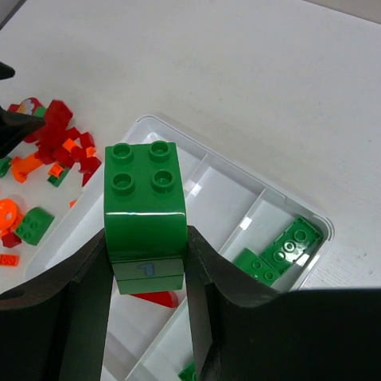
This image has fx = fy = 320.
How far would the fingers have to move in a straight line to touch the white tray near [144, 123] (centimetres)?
29.6

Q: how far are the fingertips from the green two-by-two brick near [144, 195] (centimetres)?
3.0

